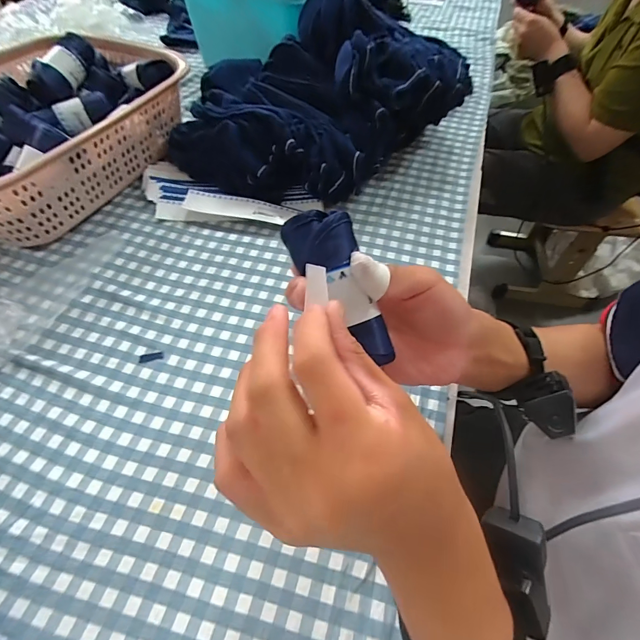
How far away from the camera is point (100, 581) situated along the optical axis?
0.915 feet

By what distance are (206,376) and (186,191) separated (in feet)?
0.916

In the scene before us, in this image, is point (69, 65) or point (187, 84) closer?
point (69, 65)

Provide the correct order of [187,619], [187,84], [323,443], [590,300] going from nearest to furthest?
[323,443] < [187,619] < [187,84] < [590,300]

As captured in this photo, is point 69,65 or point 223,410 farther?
point 69,65

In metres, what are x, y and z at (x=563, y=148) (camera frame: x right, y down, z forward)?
(0.596, -0.416, 0.863)

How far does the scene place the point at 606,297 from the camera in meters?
1.270

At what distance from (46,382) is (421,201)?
488 millimetres

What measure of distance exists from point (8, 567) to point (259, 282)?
314 mm

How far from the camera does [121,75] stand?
21.22 inches

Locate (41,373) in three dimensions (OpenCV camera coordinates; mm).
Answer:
(-267, 51, 369)

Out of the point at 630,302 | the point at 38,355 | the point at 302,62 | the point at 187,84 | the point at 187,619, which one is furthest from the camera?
the point at 187,84

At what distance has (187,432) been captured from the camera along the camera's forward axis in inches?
13.32

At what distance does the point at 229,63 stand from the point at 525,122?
86.5 cm

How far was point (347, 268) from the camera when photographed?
0.205m

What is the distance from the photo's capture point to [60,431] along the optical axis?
341mm

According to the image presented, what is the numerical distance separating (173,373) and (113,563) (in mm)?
155

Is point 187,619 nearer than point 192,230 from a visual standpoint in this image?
Yes

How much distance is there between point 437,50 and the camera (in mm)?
477

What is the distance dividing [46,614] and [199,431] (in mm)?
150

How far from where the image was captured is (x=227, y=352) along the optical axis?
38.3cm

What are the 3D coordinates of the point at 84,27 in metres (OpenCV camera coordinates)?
(-0.418, -0.523, 0.669)

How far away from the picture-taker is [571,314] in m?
1.310
